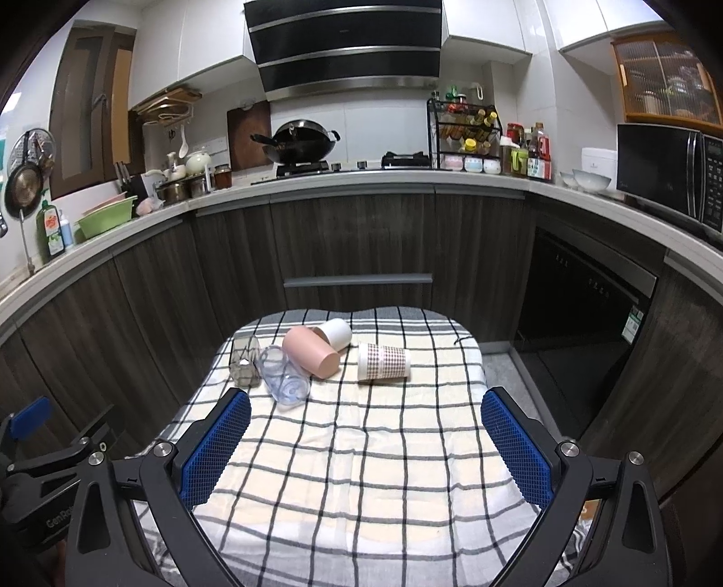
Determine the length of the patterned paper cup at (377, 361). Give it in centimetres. 9.3 cm.
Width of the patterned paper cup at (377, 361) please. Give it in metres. My estimate is 0.059 m.
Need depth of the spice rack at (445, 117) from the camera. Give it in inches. 41.5 in or so.
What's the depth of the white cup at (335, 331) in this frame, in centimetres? Maybe 56.7 cm.
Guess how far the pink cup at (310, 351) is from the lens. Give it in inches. It's about 19.9 in away.
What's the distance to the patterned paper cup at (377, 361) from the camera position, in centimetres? Looks like 47.9 cm.
